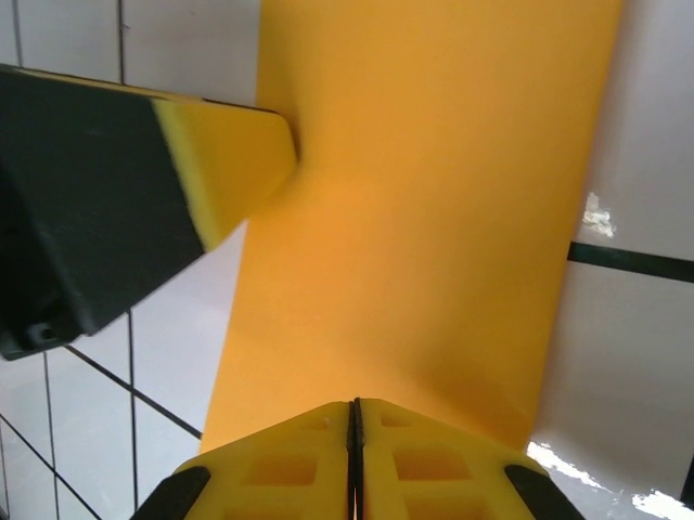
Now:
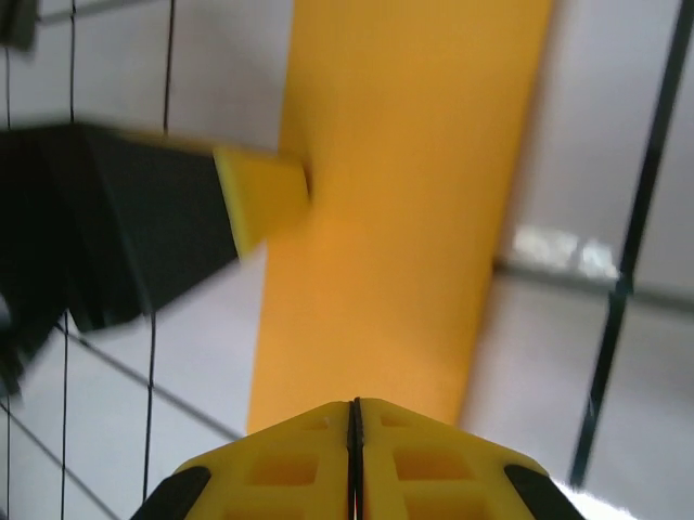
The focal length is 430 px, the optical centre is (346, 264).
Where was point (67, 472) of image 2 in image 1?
[58, 475]
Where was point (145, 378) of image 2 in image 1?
[121, 378]
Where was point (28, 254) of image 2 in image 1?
out of view
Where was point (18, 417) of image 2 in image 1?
[7, 417]
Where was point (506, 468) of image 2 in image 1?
on the gripper
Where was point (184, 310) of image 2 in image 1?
[160, 298]
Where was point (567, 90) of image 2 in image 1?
out of view
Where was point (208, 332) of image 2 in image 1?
[188, 323]
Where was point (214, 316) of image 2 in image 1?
[192, 305]
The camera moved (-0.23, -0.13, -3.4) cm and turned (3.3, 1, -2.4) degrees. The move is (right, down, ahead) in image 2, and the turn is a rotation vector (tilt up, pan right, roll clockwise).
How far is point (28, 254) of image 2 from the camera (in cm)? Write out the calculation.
In image 1: out of view, so can't triangulate
Depth ≈ 11.1 cm
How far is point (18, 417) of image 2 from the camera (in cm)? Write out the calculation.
In image 1: (7, 417)
Lens distortion: small
With the camera's turn undone = (7, 417) rotated by (-3.3, -1, 2.4) degrees = (-20, 433)
Parallax in x = -20 - 18 = -38 px
Pixels from centre = -20 - 346 = -366 px
Depth = (focal length * move right - pixels from centre * move ahead) / parallax = (430 * (-0.23) - (-366) * (-3.4)) / (-38) = (-98.9 - 1244.4) / (-38) = -1343.3 / (-38) = 35.4 cm
